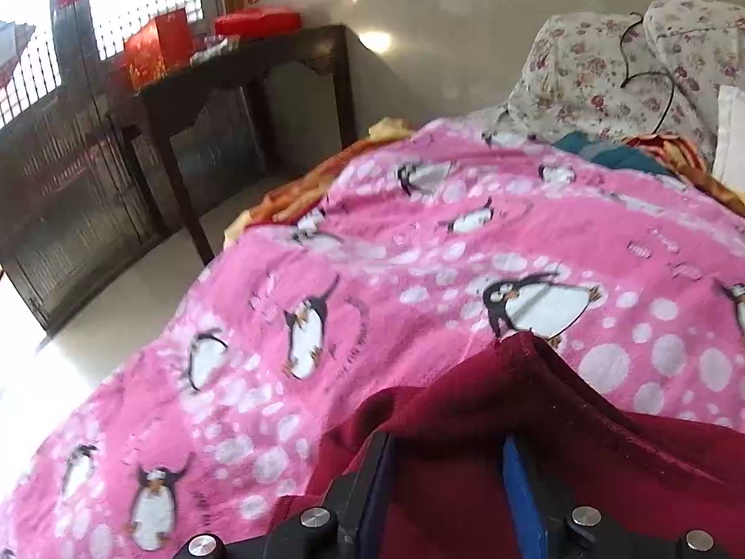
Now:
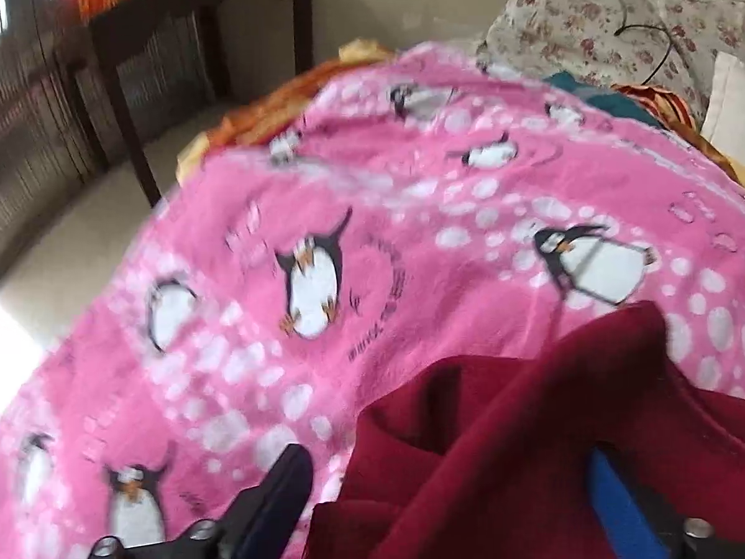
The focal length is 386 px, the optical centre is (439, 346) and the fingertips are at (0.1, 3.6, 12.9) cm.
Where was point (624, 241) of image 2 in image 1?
[572, 284]
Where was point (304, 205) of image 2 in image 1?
[305, 273]
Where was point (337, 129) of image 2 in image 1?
[353, 205]
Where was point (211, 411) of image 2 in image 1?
[226, 434]
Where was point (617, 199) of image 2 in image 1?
[574, 246]
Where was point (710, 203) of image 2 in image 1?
[675, 236]
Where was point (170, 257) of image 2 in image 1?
[210, 316]
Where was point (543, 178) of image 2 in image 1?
[508, 235]
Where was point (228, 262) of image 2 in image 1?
[251, 319]
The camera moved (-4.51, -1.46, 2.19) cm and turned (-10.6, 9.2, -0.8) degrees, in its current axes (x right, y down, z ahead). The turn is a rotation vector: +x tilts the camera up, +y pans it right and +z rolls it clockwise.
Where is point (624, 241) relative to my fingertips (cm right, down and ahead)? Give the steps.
Same point in image 1: (572, 284)
Lens distortion: too large to triangulate
Estimated depth ≈ 14.8 cm
Right of the camera ≈ 8.0 cm
Down from the camera ≈ -4.5 cm
Offset = (right, down, depth) - fingertips = (8.0, -4.5, 14.8) - (0.1, 3.6, 12.9) = (7.9, -8.1, 1.9) cm
If I closed now, would that point be between the fingertips? no
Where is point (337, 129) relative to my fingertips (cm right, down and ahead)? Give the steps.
Same point in image 1: (353, 205)
Lens distortion: too large to triangulate
Estimated depth ≈ 26.6 cm
Right of the camera ≈ -8.2 cm
Down from the camera ≈ -17.5 cm
Offset = (right, down, depth) - fingertips = (-8.2, -17.5, 26.6) - (0.1, 3.6, 12.9) = (-8.3, -21.1, 13.7) cm
If I closed now, would that point be between the fingertips? no
